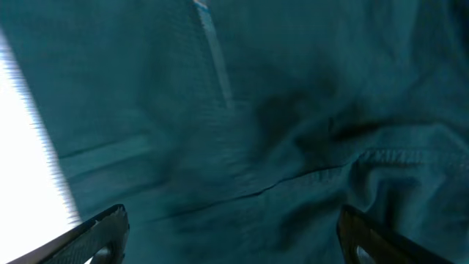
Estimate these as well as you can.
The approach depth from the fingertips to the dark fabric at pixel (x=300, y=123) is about 3.2 in.
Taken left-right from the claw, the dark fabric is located 1.8 in right.
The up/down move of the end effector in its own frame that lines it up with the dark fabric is 0.2 in up.
